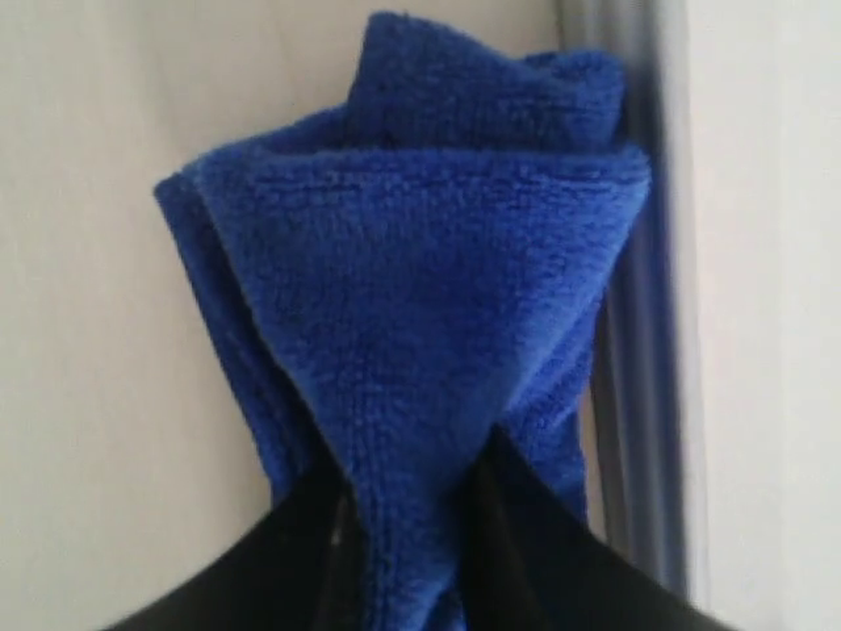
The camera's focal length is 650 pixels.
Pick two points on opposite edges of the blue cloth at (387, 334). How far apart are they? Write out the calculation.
True span ≈ 6.8 cm
Edges: (234, 395), (624, 241)
Apparent span = √((624 - 234)² + (395 - 241)²) = 419 px
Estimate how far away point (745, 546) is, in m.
0.160
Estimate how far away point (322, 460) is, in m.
0.098
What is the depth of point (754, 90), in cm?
13.2
